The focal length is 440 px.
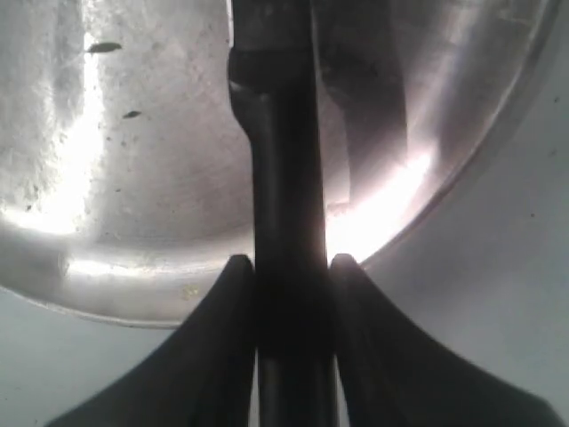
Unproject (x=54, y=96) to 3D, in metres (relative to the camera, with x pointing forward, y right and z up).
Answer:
(0.152, -0.079, 0.033)

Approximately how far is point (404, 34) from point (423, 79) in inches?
0.57

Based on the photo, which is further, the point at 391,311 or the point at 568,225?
the point at 568,225

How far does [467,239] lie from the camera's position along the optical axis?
15.6 cm

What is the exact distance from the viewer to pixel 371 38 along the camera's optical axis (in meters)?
0.133

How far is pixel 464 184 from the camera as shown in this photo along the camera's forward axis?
0.148 m

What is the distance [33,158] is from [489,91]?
15.7cm

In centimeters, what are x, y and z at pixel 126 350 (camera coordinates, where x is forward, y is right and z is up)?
(20.4, -7.3, -7.3)

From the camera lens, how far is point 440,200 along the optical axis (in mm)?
149

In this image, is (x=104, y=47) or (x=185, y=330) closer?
(x=185, y=330)

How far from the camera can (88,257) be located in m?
0.172

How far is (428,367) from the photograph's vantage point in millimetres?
69

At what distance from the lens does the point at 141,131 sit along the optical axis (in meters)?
0.152

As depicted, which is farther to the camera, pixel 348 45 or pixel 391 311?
pixel 348 45

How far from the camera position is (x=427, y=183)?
0.471 ft

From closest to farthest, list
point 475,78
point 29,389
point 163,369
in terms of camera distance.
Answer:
point 163,369
point 475,78
point 29,389

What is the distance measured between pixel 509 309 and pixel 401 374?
0.115m

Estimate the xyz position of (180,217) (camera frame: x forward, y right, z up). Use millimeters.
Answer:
(161, -38, -9)

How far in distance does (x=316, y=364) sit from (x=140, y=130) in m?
0.097

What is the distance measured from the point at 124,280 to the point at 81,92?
71 mm

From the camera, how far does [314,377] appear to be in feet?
0.343

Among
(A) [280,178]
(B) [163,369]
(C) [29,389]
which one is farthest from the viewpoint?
(C) [29,389]
